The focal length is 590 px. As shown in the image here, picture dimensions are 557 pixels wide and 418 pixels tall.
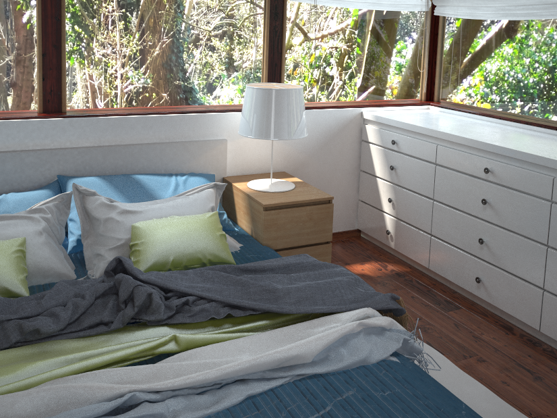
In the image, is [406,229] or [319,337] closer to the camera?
[319,337]

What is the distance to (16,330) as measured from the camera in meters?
2.06

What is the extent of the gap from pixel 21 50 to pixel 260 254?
1.68m

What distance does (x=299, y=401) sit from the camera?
6.35 feet

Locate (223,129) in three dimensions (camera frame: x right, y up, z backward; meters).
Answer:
(-0.34, 0.48, -3.57)

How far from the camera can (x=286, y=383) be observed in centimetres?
202

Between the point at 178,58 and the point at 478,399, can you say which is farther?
the point at 178,58

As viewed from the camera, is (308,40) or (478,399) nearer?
(478,399)

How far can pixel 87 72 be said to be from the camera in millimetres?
3249

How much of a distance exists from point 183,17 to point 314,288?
1906 mm

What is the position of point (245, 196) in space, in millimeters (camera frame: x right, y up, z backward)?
(-182, 74, -3322)

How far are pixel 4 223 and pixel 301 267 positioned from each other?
4.36 ft

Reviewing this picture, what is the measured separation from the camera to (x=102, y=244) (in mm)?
2791

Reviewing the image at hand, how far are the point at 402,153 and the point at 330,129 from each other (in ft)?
1.71

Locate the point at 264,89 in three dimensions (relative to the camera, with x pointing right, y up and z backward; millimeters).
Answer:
(-79, 644, -3147)

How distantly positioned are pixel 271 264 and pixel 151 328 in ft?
1.93

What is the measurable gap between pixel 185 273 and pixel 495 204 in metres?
1.61

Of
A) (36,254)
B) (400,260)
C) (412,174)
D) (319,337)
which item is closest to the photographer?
(319,337)

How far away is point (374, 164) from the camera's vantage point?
3.93m

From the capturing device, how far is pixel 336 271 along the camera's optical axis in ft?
8.27

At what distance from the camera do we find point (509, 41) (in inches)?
144

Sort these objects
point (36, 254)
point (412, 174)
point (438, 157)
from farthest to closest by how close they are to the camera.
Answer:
point (412, 174), point (438, 157), point (36, 254)

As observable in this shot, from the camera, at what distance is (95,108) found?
3329 millimetres
